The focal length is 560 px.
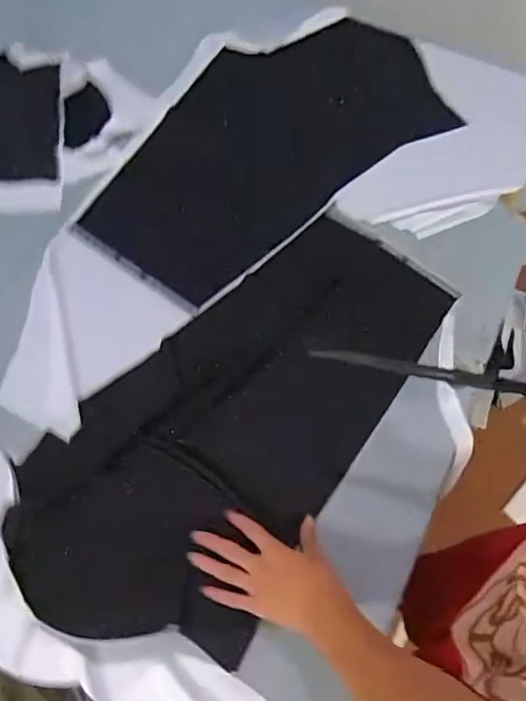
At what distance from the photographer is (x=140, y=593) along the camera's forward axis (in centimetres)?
56.2

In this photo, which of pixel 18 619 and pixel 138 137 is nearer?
pixel 18 619

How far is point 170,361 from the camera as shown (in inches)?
28.78

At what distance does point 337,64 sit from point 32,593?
1.00 meters

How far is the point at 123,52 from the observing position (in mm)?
1583

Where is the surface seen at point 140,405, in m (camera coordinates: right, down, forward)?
(-0.155, 0.073, 0.691)

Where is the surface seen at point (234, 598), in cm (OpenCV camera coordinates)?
(-3.0, 26.3, 55.0)

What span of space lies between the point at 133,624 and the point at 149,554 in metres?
0.07

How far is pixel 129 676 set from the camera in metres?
0.52

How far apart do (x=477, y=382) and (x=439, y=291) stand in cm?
28.8

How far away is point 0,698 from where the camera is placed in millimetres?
501

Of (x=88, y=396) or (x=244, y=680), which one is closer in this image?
(x=244, y=680)

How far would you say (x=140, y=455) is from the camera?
2.160 feet

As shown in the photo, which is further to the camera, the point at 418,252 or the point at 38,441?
the point at 418,252

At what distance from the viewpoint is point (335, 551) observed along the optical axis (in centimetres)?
61.4

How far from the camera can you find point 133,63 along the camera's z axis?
1.58 m

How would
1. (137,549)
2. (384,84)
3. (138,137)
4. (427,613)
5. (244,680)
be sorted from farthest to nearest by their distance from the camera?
(384,84)
(138,137)
(427,613)
(137,549)
(244,680)

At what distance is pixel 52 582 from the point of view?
555 millimetres

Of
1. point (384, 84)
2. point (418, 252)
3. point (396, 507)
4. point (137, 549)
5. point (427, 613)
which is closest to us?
point (137, 549)

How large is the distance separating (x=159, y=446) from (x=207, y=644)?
0.785 ft

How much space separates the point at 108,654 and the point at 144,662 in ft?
0.13

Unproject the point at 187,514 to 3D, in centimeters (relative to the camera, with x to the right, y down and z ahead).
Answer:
(-8.9, 19.3, 62.4)

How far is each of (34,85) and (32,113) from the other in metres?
0.04
